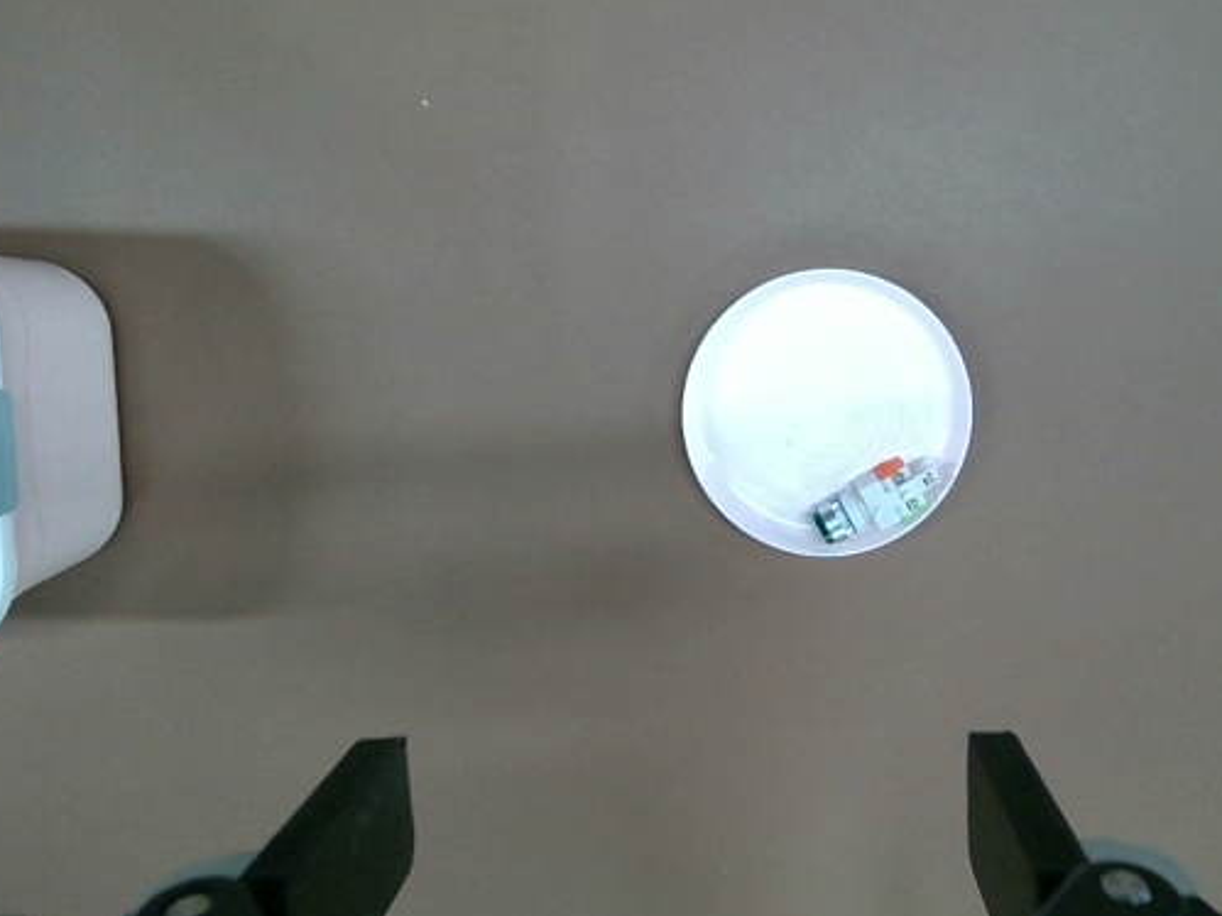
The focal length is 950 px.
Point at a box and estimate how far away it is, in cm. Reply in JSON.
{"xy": [33, 442], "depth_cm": 51.5}
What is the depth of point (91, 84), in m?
0.600
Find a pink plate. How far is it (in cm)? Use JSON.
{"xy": [797, 380], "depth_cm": 61.8}
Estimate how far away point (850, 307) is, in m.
0.610
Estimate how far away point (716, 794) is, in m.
0.656
